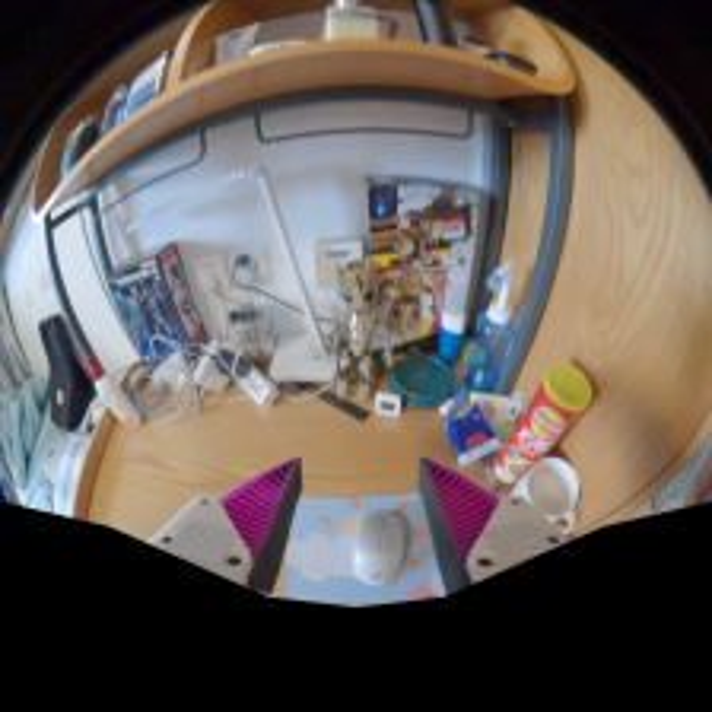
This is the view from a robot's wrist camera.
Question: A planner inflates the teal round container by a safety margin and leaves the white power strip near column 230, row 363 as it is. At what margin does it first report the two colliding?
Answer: roughly 8 inches

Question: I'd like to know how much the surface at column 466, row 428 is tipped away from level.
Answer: roughly 12°

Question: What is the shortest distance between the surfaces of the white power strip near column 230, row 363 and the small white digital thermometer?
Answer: roughly 7 inches

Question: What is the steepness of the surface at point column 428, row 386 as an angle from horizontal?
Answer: roughly 4°

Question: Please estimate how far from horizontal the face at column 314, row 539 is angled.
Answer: roughly 1°

